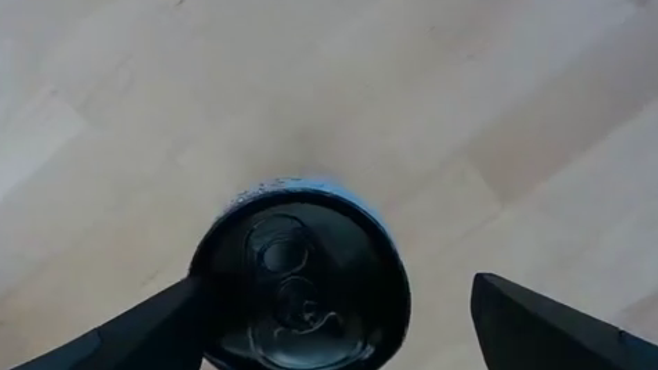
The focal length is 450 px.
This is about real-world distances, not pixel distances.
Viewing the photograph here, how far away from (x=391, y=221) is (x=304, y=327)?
15.6cm

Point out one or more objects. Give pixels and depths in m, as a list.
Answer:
- blue-and-white can (298, 286): 0.110 m

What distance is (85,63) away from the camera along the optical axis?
244mm

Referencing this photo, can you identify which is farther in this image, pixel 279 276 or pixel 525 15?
pixel 525 15

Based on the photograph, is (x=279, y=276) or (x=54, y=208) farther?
(x=54, y=208)

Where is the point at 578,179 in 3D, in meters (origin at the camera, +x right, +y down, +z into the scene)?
(0.141, -0.003, 0.265)

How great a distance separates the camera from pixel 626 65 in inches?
10.32

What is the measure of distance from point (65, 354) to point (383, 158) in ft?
0.692

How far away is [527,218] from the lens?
0.868 feet

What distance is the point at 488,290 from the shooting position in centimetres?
9.7

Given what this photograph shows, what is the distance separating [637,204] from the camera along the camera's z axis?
0.879ft

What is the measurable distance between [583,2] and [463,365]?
21.5 cm

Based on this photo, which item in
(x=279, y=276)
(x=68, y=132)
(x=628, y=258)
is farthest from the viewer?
(x=628, y=258)

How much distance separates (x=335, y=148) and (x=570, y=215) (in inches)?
5.51

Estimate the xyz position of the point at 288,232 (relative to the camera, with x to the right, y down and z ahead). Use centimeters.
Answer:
(-1.0, 1.2, 10.9)

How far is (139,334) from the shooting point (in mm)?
69

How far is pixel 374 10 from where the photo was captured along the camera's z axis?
252mm

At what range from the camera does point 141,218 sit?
0.252 m
